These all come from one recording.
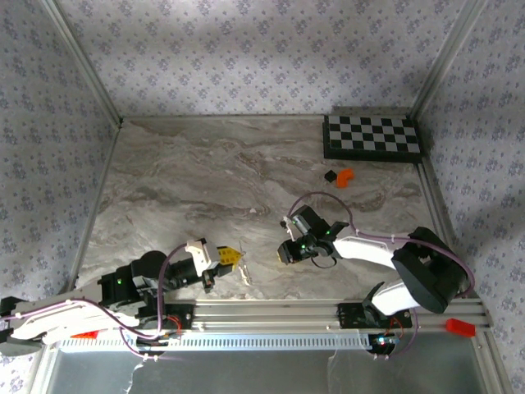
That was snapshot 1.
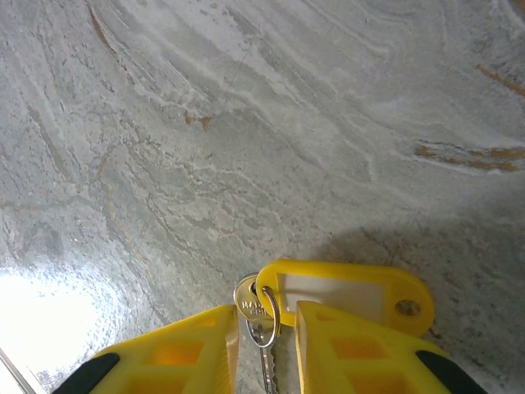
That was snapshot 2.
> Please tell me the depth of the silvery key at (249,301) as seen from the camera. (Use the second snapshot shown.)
10.5 cm
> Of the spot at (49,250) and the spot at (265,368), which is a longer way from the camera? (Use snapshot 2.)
the spot at (49,250)
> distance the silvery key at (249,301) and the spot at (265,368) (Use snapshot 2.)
2.3 cm
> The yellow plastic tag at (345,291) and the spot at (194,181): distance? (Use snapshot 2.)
6.1 cm
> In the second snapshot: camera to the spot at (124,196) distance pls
12.8 cm
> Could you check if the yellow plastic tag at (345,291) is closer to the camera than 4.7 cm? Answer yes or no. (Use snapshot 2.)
no
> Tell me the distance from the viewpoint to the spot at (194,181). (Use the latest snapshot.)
11.2 cm
